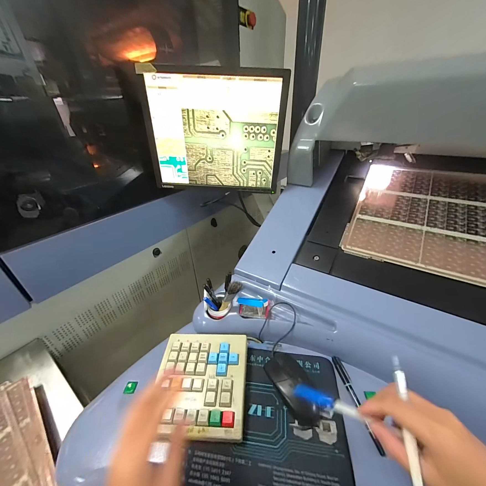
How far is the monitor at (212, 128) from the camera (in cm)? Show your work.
Endpoints: (135, 71), (290, 71)
Real size ≈ 43.4 cm
Size in pixels = 290 - 135 = 155 px
Focal length ≈ 220 px
Depth = focal length * real size / size in pixels = 220 * 43.4 / 155 = 61.6 cm
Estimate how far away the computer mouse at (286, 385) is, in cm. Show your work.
Endpoints: (274, 355), (317, 423)
Real size ≈ 14.0 cm
Size in pixels = sqrt((317 - 274)^2 + (423 - 355)^2) = 80 px
Depth = focal length * real size / size in pixels = 220 * 14.0 / 80 = 38.5 cm
